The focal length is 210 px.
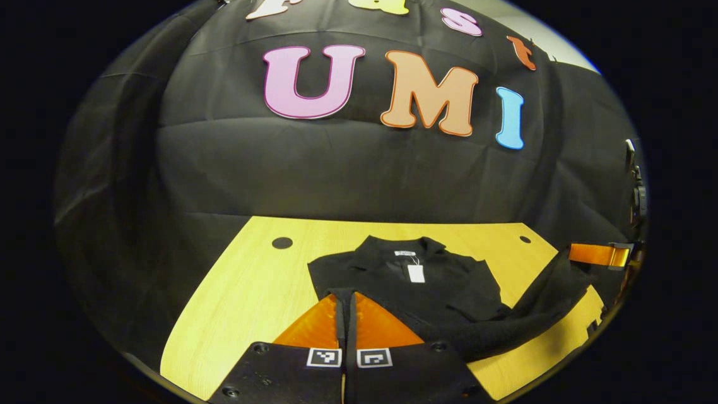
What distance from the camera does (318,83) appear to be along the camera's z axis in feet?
1.519

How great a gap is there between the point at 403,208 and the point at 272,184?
1.394 feet

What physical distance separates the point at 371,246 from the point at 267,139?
43.3cm

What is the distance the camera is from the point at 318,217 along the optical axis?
0.619 m

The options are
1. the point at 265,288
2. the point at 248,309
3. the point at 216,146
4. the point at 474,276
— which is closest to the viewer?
the point at 248,309

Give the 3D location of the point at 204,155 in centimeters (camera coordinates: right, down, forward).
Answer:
(-48.2, -17.1, 47.4)

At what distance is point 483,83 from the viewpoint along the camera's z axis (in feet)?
1.538

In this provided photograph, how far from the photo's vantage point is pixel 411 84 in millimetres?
473

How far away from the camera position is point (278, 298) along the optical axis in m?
0.280

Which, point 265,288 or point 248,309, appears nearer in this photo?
point 248,309

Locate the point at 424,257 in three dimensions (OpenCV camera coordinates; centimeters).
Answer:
(15.1, 14.3, 42.6)

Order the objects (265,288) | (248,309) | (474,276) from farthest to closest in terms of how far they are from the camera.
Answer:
1. (474,276)
2. (265,288)
3. (248,309)

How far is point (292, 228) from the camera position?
1.729 ft

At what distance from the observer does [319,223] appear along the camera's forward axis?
0.586 metres

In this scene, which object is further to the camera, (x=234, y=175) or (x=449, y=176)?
(x=449, y=176)

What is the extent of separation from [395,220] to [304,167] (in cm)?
35.4

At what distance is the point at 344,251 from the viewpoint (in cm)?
45.7

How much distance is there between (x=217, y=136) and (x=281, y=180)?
0.269m

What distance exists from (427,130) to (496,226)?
19.85 inches

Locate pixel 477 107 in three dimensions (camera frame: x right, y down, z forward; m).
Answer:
(0.402, -0.359, 0.510)

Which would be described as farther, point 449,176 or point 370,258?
point 449,176

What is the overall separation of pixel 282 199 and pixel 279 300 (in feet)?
1.227

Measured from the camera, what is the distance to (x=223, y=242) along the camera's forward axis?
1.946 ft
